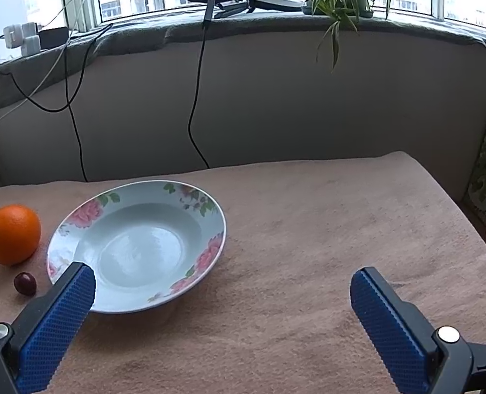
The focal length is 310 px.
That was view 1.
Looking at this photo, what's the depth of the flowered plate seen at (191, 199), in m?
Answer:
0.327 m
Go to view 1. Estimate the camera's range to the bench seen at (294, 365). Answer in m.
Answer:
0.196 m
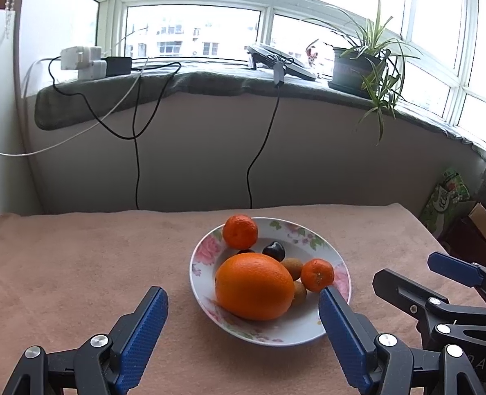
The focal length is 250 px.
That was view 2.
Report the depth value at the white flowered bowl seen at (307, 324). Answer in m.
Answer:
0.218 m
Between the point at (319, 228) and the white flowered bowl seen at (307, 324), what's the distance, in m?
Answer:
0.192 m
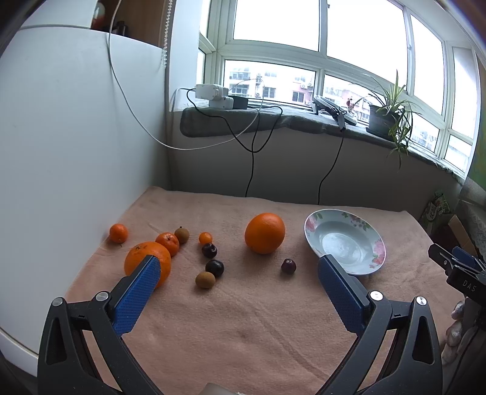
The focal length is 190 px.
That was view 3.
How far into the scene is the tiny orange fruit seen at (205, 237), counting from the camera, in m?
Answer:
0.312 m
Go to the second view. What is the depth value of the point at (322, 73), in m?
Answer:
1.112 m
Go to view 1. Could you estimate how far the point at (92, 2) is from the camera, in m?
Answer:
0.978 m
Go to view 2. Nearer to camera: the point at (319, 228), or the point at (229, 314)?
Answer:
The point at (229, 314)
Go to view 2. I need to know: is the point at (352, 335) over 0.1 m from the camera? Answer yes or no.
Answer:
No
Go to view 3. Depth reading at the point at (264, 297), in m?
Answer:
0.237 m
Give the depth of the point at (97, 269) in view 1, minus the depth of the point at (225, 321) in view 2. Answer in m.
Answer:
0.069 m
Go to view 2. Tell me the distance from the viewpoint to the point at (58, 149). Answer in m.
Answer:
0.411 m
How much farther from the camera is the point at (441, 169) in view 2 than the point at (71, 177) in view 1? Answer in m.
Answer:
0.111 m
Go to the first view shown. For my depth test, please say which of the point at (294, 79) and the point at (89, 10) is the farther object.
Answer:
The point at (89, 10)
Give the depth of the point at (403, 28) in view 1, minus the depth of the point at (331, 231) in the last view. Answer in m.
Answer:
0.096 m
